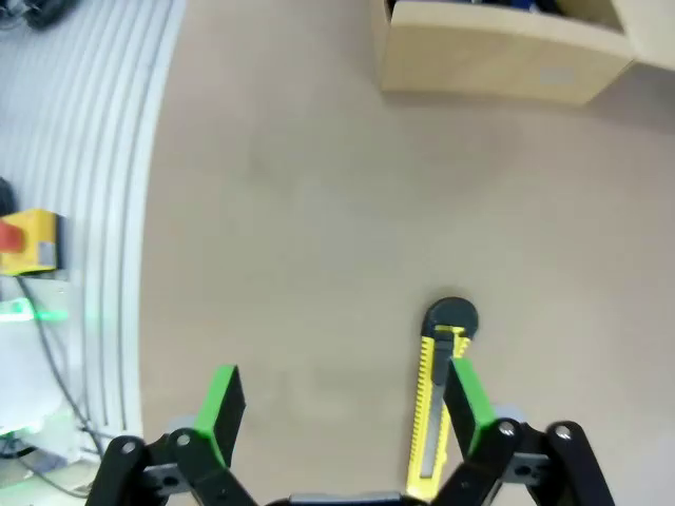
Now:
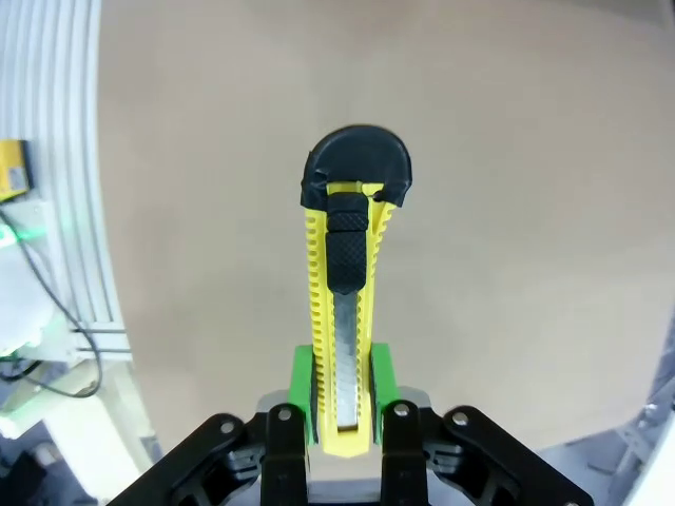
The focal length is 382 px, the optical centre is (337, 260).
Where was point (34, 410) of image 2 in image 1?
[22, 493]
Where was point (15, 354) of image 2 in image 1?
[11, 435]
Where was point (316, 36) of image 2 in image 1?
[400, 156]
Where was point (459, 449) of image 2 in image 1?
on the gripper
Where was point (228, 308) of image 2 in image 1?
[271, 448]
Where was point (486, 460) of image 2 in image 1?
on the gripper
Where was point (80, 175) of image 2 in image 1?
[114, 268]
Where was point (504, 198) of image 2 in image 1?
[581, 339]
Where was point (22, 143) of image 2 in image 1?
[57, 218]
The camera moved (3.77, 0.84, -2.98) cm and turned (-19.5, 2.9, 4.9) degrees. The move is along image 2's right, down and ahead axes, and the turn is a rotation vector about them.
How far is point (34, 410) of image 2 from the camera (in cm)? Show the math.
Same point in image 1: (22, 493)
Lens distortion: too large to triangulate
Depth ≈ 44.8 cm
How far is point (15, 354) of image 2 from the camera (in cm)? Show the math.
Same point in image 1: (11, 435)
Lens distortion: too large to triangulate
Depth ≈ 41.8 cm
